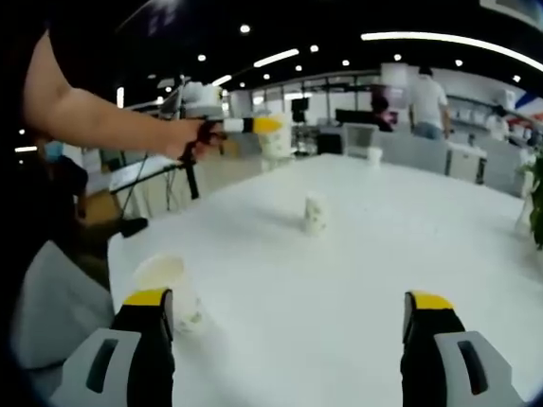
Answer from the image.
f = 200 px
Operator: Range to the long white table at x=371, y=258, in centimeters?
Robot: 31.9 centimeters
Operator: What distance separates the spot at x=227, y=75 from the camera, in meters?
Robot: 4.934 meters
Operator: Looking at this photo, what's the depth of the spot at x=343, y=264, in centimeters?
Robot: 32.0 centimeters
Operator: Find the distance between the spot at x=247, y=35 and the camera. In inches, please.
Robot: 114.4 inches
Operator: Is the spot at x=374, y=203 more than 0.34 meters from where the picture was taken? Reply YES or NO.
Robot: YES
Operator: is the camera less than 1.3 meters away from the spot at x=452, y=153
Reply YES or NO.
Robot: NO
